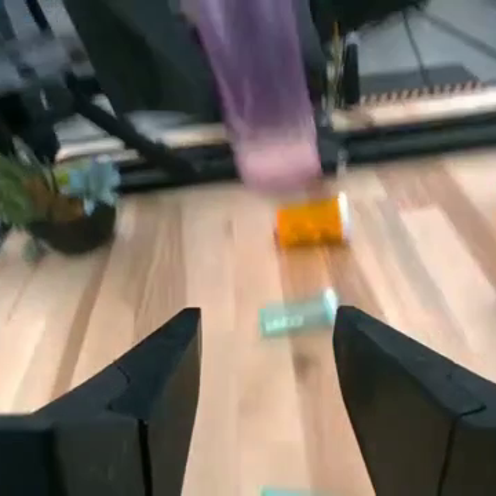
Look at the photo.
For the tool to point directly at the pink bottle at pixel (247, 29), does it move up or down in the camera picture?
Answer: The answer is up.
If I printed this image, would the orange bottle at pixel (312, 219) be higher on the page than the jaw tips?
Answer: Yes.
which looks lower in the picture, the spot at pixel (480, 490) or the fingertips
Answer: The spot at pixel (480, 490) is lower in the picture.
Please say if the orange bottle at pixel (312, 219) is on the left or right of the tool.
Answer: My answer: right.
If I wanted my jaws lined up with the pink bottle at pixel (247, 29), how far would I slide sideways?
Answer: Roughly 7 mm to the left for the pink bottle at pixel (247, 29).
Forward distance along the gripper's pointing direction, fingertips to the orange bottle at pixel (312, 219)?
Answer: 323 mm forward.
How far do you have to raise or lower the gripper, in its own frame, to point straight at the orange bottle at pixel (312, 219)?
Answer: For the arm to point straight at the orange bottle at pixel (312, 219), its up/down shift in the gripper frame is 68 mm down.
